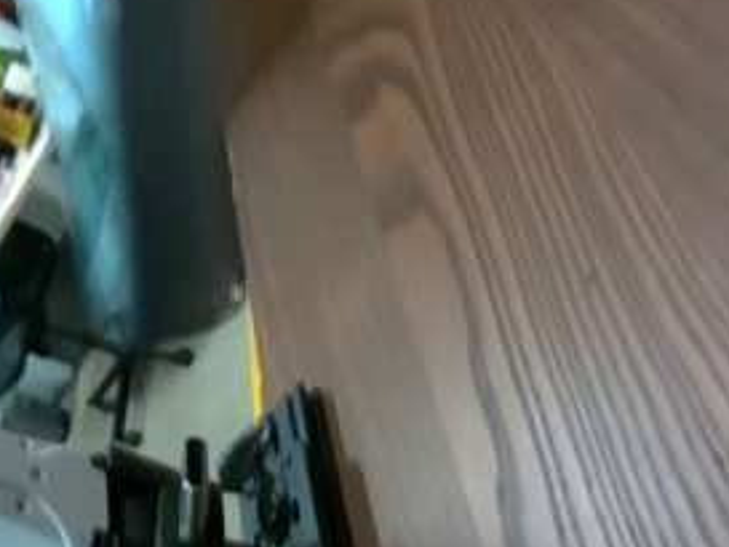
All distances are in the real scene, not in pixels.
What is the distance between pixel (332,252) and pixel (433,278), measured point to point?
roughly 0.115 meters
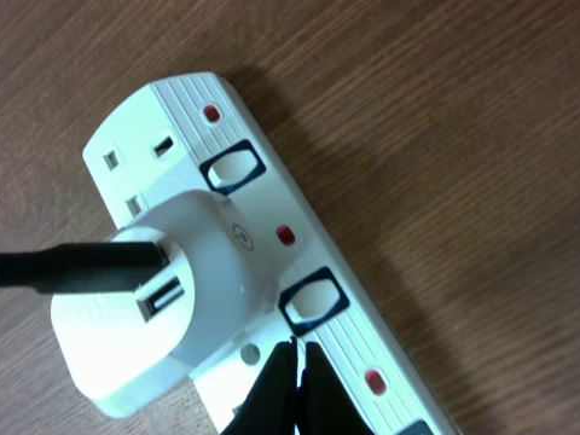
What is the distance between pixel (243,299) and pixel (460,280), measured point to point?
roughly 0.075 meters
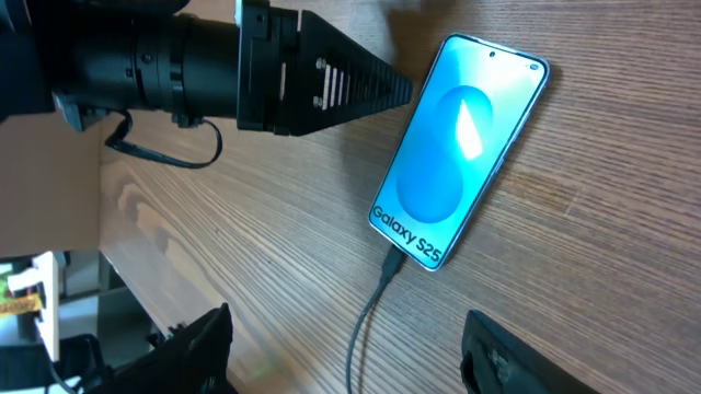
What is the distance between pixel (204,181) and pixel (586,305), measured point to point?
roughly 0.415 meters
